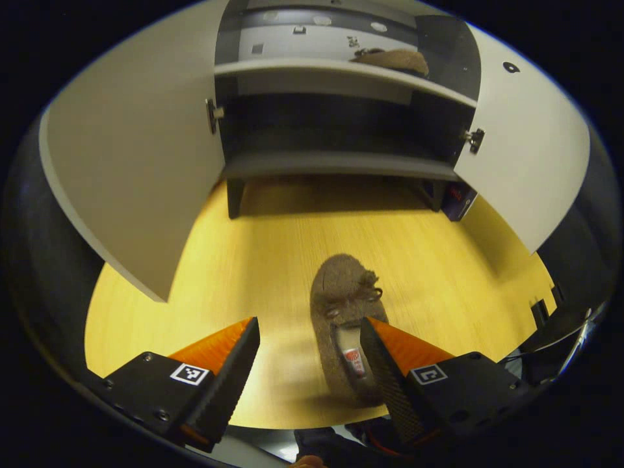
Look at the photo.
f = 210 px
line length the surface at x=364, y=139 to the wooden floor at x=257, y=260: 397 mm
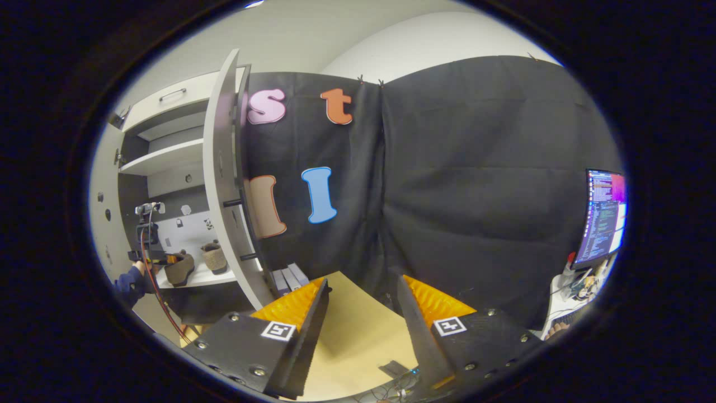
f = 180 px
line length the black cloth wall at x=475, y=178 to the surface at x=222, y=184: 808 mm
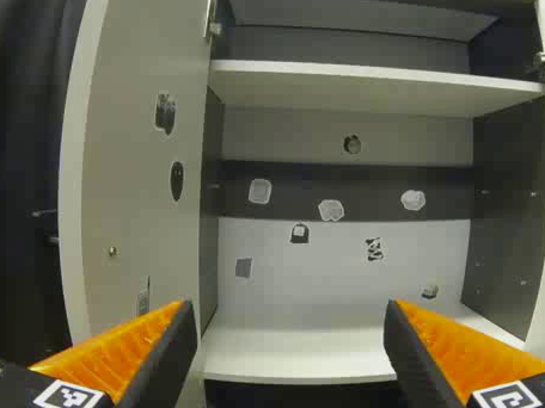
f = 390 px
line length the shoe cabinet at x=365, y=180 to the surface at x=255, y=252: 253 mm
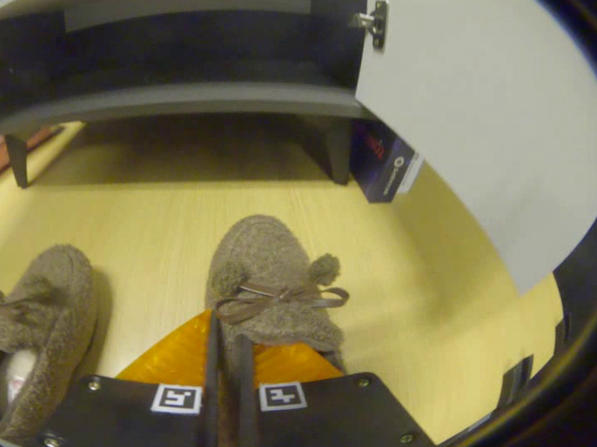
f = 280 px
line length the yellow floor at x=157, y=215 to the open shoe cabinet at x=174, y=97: 146 mm
